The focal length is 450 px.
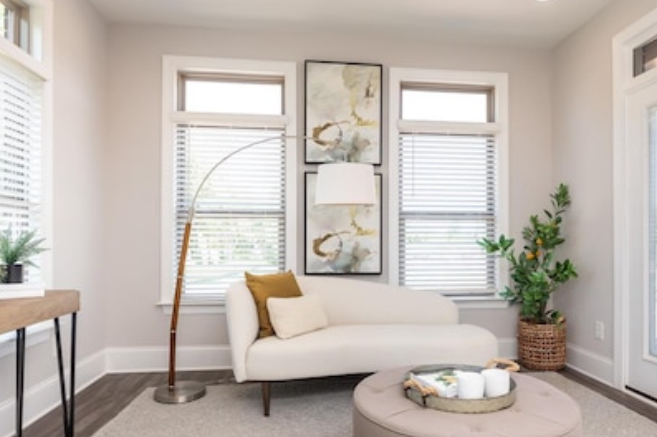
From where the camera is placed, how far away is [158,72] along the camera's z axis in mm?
3804

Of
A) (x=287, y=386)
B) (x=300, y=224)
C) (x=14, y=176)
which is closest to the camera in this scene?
(x=14, y=176)

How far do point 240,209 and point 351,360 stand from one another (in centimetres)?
167

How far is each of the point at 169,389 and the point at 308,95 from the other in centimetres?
243

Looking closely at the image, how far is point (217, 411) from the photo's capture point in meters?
2.70

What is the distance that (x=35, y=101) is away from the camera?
2868 mm

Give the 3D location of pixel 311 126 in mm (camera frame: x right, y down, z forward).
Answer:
(-119, -738, 3794)

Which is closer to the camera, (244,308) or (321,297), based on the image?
(244,308)

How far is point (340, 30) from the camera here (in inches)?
151

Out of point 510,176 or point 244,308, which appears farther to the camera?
point 510,176

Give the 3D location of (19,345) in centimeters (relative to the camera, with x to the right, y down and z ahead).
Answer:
(-159, 66, 244)

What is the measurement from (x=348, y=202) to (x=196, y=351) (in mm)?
1833

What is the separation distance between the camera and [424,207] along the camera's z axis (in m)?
3.89

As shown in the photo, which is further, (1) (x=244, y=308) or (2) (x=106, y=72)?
(2) (x=106, y=72)

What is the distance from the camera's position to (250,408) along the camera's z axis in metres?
2.75

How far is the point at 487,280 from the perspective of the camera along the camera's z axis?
3876mm

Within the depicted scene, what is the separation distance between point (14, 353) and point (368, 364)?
76.2 inches

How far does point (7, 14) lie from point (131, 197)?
54.8 inches

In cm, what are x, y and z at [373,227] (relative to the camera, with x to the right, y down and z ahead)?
(39, 9, 377)

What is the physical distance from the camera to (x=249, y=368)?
2.62 m

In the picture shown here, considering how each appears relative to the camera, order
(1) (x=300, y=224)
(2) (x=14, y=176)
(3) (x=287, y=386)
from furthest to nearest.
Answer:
(1) (x=300, y=224)
(3) (x=287, y=386)
(2) (x=14, y=176)

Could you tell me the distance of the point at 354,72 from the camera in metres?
3.84

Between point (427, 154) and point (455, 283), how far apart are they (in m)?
1.15
